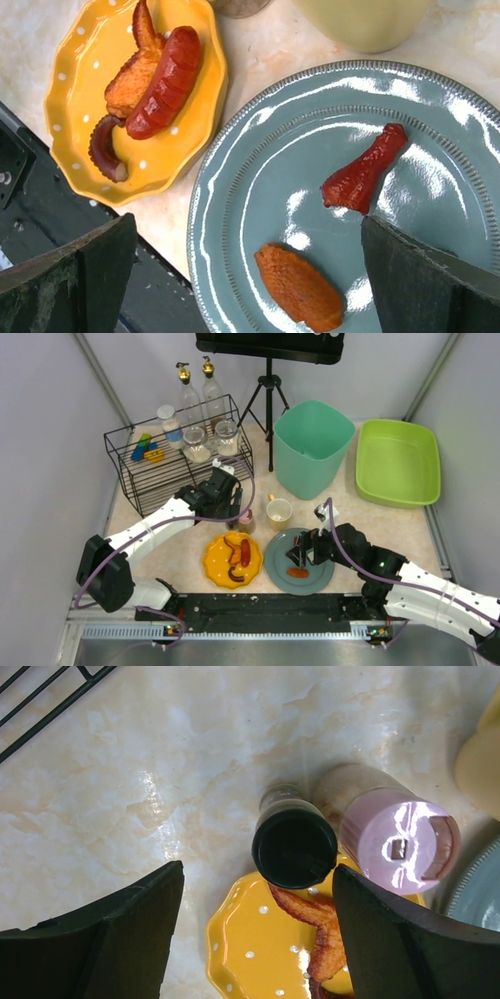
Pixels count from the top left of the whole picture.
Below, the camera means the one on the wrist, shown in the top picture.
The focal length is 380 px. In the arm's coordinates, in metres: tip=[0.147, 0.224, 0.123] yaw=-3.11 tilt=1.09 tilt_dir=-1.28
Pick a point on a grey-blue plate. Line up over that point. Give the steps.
Grey-blue plate: pixel (445, 186)
Going straight down, the gripper lands at: (322, 227)
Error right in the image ≈ 0.074 m
Error up in the image ≈ 0.023 m
Image right, in the arm's axes = (cos(yaw), sin(yaw)) = (cos(-3.11), sin(-3.11)) = (-1.000, -0.032)
Image up, in the arm's axes = (-sin(yaw), cos(yaw)) = (0.032, -1.000)
Move = error right * image right + error up * image up = 0.074 * (-1.000, -0.032) + 0.023 * (0.032, -1.000) = (-0.073, -0.025) m
Goal = tip + move = (0.147, 0.224) + (-0.073, -0.025) = (0.074, 0.199) m
Distance to move = sqrt((-0.073)^2 + (-0.025)^2) = 0.077 m
Lined up to begin with (within 0.02 m)? 0.077 >= 0.02, so no
